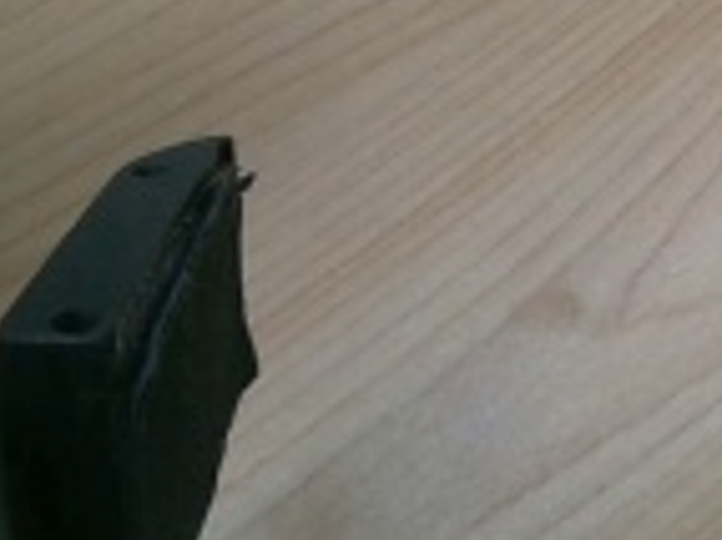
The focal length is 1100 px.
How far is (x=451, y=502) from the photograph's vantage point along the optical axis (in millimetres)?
145

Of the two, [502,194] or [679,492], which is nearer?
[679,492]

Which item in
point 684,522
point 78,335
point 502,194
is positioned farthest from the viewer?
point 502,194

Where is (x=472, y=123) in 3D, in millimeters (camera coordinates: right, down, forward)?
(18, -23, 170)

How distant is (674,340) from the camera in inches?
6.03

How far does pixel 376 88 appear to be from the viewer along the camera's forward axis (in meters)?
0.17

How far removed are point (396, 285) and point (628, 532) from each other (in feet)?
0.15

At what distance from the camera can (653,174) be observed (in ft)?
0.54

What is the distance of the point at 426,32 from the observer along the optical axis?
17.9 cm

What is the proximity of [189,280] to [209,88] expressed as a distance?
0.317 feet

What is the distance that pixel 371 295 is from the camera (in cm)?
15.9

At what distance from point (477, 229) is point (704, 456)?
0.147ft

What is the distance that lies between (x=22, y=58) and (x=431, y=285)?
7.8cm

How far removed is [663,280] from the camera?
15.7 centimetres

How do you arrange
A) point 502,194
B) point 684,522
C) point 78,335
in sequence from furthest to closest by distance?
point 502,194 → point 684,522 → point 78,335

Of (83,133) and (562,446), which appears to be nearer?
(562,446)

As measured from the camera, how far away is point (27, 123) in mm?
174

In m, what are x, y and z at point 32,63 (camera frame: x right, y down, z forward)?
(-0.053, -0.034, 0.179)

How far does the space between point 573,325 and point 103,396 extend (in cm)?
9.6

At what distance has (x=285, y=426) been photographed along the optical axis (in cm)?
15.1

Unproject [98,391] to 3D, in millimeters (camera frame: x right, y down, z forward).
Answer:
(-16, 7, 71)

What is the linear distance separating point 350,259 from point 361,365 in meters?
0.02

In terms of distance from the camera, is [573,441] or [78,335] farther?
[573,441]
